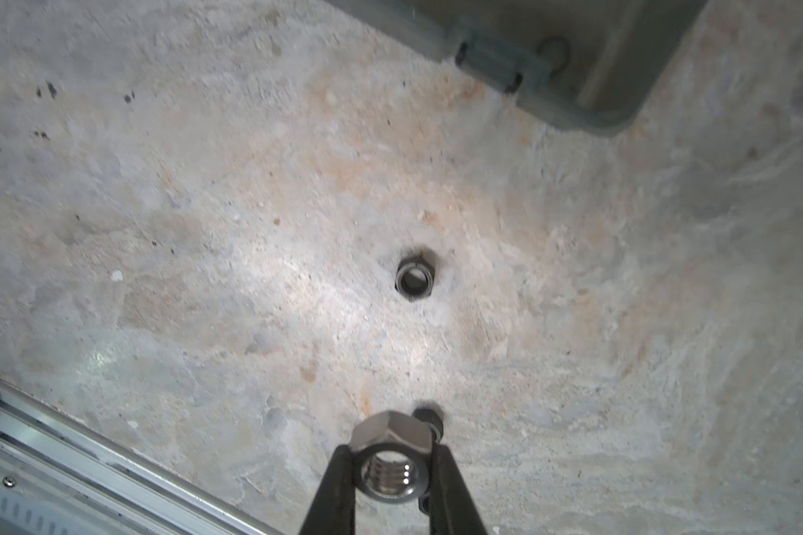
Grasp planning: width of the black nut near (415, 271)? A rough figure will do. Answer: Probably around 2 centimetres.
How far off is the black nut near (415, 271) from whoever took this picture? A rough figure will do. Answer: That's 19 centimetres.
